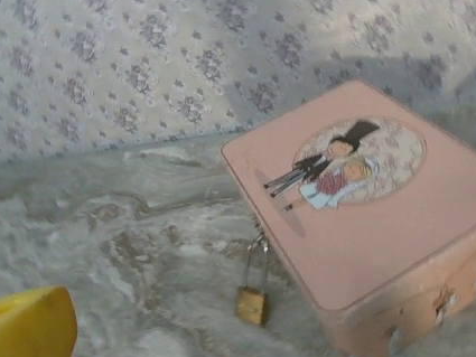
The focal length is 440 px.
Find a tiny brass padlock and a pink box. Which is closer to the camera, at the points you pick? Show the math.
Tiny brass padlock: at (252, 301), depth: about 38.1 cm
Pink box: at (373, 208), depth: about 33.9 cm
Comparison: 33.9 < 38.1
Closer to the camera: pink box
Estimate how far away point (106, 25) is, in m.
0.595
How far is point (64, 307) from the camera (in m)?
0.092
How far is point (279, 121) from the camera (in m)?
0.471
